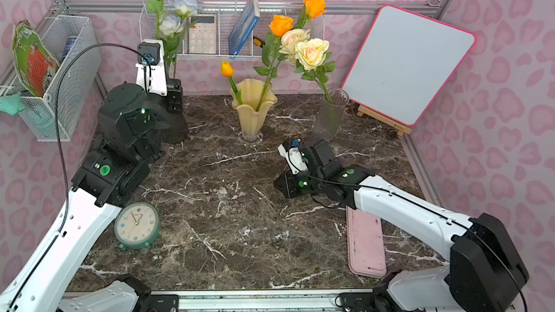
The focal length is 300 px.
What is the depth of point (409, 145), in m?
1.094
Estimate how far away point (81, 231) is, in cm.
40.1
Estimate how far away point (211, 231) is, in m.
0.880
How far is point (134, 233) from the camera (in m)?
0.850
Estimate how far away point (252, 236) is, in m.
0.871
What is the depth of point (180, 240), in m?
0.867
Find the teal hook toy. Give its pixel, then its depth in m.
(12, 104), 0.637 m
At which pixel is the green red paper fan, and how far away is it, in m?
(34, 63), 0.769 m
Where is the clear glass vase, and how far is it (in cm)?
(335, 98), 100.2 cm
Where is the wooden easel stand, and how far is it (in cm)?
(401, 129), 107.5 cm
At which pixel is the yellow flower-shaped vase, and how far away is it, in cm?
(251, 118), 94.0 cm
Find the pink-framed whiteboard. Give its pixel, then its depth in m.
(400, 67), 0.926 m
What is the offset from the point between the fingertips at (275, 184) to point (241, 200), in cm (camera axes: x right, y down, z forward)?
-9.2, 7.0, 9.7
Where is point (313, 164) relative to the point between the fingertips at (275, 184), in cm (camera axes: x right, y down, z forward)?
6.2, -8.1, -17.1
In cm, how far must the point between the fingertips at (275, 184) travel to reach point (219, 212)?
20.1
